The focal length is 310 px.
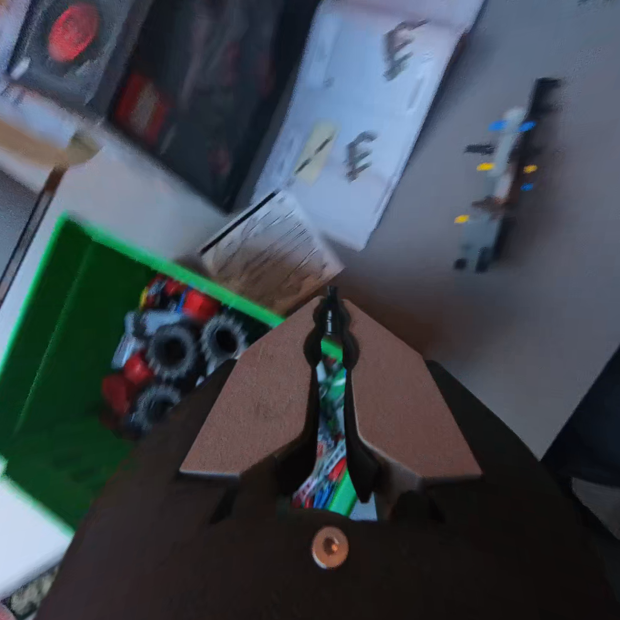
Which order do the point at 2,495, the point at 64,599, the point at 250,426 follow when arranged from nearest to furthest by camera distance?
the point at 64,599 → the point at 250,426 → the point at 2,495

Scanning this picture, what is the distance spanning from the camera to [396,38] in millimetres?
271

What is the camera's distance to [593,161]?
0.800 feet

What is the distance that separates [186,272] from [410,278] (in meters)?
0.184

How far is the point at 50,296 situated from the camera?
0.270m

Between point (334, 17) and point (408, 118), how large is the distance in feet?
0.357

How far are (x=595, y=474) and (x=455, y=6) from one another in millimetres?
568

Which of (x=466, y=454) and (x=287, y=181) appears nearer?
(x=466, y=454)

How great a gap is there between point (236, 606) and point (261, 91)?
1.167 ft

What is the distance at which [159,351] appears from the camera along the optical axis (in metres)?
0.305

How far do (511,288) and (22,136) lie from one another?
0.423 meters

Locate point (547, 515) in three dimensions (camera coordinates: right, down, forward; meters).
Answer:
(0.044, 0.038, 0.052)

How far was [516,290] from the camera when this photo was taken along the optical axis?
0.826ft

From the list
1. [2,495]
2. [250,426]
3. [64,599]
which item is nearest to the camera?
[64,599]

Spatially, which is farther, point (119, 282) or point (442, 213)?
point (119, 282)

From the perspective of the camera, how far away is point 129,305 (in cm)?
33.2

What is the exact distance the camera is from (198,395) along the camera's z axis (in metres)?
0.084

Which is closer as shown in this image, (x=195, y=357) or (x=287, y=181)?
(x=195, y=357)

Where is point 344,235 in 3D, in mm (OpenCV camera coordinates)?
(34, -70, 298)

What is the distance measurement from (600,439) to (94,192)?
0.612 m

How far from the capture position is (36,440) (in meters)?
0.297

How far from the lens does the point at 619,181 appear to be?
23.7cm

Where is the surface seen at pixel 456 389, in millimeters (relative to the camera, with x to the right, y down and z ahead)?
(40, 22, 81)
